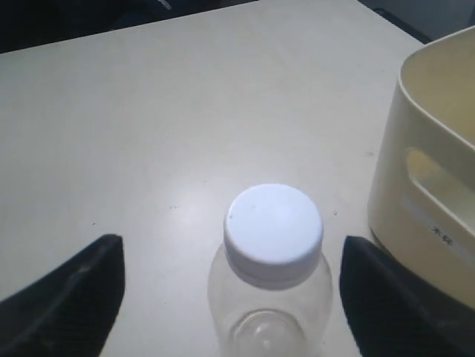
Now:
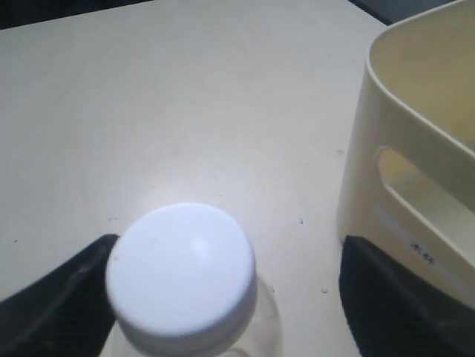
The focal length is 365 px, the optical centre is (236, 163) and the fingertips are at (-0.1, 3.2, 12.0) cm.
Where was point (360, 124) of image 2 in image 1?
[391, 129]
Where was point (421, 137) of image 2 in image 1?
[442, 140]
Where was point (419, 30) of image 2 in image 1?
[446, 49]
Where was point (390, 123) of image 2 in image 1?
[416, 129]
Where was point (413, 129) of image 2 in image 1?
[436, 134]
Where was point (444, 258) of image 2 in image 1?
[460, 239]
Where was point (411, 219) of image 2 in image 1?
[433, 207]
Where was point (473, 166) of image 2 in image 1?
out of view
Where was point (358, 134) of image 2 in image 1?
[390, 137]
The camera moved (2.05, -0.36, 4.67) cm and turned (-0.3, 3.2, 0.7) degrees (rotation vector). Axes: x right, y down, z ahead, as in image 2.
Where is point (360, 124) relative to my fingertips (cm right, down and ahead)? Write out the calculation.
In image 1: (391, 129)
Lens distortion: small
Without the rotation = (391, 129) rotated by (0.3, -3.2, -0.7) degrees = (367, 126)
Shift in x = 367 - 360 = 7 px, too small to triangulate
Depth by eye: about 20.1 cm
Right of the camera = (x - centre x) * depth / focal length = (360 - 236) * 20.1 / 365 = 6.8 cm
Down from the camera = (y - centre y) * depth / focal length = (124 - 163) * 20.1 / 365 = -2.1 cm
Offset = (right, down, depth) - fingertips = (6.8, -2.1, 20.1) - (-0.1, 3.2, 12.0) = (6.9, -5.3, 8.1) cm
Is that point where the fingertips would close? no
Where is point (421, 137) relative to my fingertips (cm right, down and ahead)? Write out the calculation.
In image 1: (442, 140)
Lens distortion: small
Without the rotation = (442, 140) rotated by (0.3, -3.2, -0.7) degrees = (416, 136)
Shift in x = 416 - 421 = -5 px, too small to triangulate
Depth by eye: about 15.8 cm
Right of the camera = (x - centre x) * depth / focal length = (421 - 236) * 15.8 / 365 = 8.0 cm
Down from the camera = (y - centre y) * depth / focal length = (137 - 163) * 15.8 / 365 = -1.1 cm
Offset = (right, down, depth) - fingertips = (8.0, -1.1, 15.8) - (-0.1, 3.2, 12.0) = (8.1, -4.3, 3.8) cm
Is that point where the fingertips would close? no
